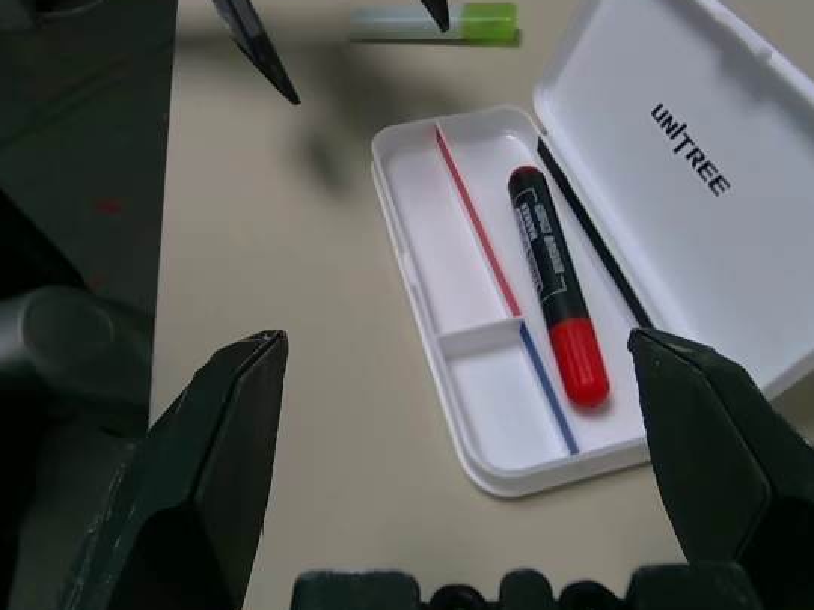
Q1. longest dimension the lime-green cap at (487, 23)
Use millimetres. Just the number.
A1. 34

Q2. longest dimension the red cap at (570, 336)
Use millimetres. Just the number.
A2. 34

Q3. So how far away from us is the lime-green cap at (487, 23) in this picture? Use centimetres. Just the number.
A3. 37.2

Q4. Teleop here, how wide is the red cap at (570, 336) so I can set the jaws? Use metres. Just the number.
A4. 0.015

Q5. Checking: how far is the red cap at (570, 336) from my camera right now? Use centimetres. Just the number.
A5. 22.5

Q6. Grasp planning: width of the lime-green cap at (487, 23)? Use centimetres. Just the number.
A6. 2.4

